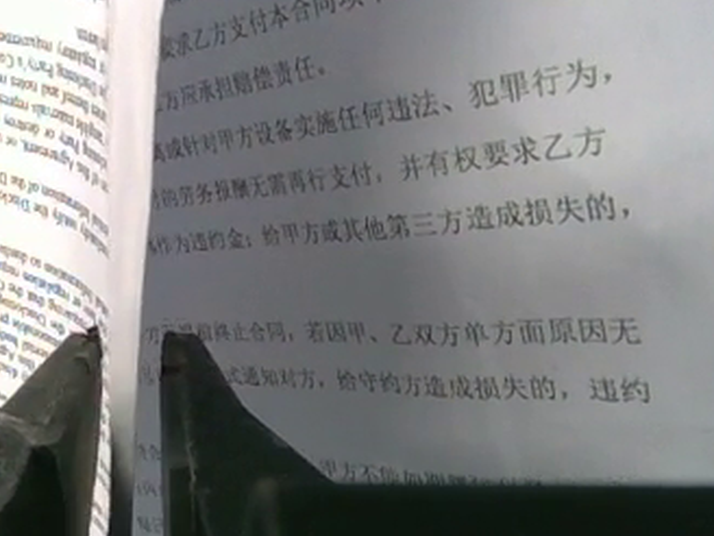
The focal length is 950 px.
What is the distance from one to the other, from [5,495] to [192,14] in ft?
0.327

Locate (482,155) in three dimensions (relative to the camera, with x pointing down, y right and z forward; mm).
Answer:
(-16, 17, 140)

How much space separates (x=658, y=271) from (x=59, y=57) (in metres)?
0.110

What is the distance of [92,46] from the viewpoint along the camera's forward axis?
0.167 metres

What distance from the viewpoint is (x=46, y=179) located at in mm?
182

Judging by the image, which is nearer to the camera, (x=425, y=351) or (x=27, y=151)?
(x=425, y=351)

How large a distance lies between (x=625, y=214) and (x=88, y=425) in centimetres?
7.7

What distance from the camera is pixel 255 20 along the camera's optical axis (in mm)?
150

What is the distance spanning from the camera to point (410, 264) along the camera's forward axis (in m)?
0.151

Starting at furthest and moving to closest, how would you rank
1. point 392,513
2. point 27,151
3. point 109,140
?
point 27,151 → point 109,140 → point 392,513

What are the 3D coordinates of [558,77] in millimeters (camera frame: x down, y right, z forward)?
(-25, 26, 132)

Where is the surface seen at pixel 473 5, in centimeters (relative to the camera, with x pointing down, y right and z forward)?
(-3.6, 1.5, 13.4)

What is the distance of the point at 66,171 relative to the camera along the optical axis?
17.9cm

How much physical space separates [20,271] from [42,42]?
2.01 inches

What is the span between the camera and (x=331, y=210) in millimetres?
155

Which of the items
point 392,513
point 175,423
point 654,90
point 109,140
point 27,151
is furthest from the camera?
point 27,151

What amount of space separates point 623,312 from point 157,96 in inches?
3.29

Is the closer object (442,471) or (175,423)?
(175,423)

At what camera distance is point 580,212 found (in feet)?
0.447

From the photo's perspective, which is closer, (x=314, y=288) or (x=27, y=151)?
(x=314, y=288)

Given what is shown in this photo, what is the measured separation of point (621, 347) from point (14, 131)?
4.74 inches

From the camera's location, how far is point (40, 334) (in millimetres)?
198

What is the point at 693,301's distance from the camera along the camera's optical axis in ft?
0.433
